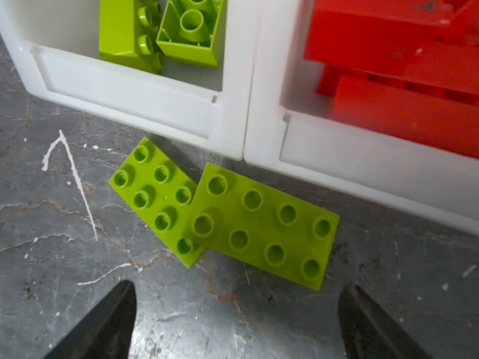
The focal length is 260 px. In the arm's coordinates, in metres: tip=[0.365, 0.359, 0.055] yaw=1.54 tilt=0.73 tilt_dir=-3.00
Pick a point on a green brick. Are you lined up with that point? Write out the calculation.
Green brick: pixel (248, 220)
Where the gripper would land if it went straight down: (249, 270)
Offset right in the picture ≈ 0.003 m
Offset up in the picture ≈ 0.023 m
Picture right, in the arm's axes = (cos(yaw), sin(yaw)) = (cos(1.54), sin(1.54)) = (0.031, 1.000)
Picture up, in the arm's axes = (-sin(yaw), cos(yaw)) = (-1.000, 0.031)
Move = offset right * picture right + offset up * picture up = 0.003 * (0.031, 1.000) + 0.023 * (-1.000, 0.031) = (-0.023, 0.004) m
Goal = tip + move = (0.365, 0.359) + (-0.023, 0.004) = (0.342, 0.363) m
Length of the move = sqrt((-0.023)^2 + 0.004^2) = 0.023 m
Lined up (within 0.02 m)? 0.023 >= 0.02, so no
